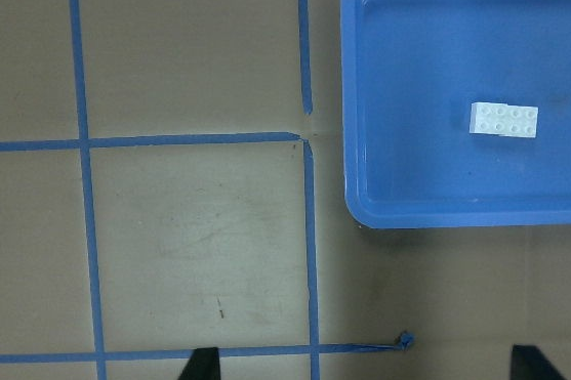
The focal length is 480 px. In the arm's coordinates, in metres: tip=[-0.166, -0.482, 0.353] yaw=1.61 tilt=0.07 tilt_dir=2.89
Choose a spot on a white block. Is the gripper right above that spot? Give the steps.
White block: at (493, 118)
Where the gripper would land: (338, 218)
Offset right in the picture ≈ 0.162 m
Offset up in the picture ≈ 0.104 m
Picture right, in the arm's axes = (cos(yaw), sin(yaw)) = (cos(1.61), sin(1.61)) = (-0.039, 0.999)
Picture up, in the arm's axes = (-sin(yaw), cos(yaw)) = (-0.999, -0.039)
Move = offset right * picture right + offset up * picture up = 0.162 * (-0.039, 0.999) + 0.104 * (-0.999, -0.039) = (-0.110, 0.158) m
Target = tip + move = (-0.166, -0.482) + (-0.110, 0.158) = (-0.276, -0.324) m
Distance to move = sqrt((-0.110)^2 + 0.158^2) = 0.193 m
Lined up (within 0.02 m)? 0.193 >= 0.02, so no
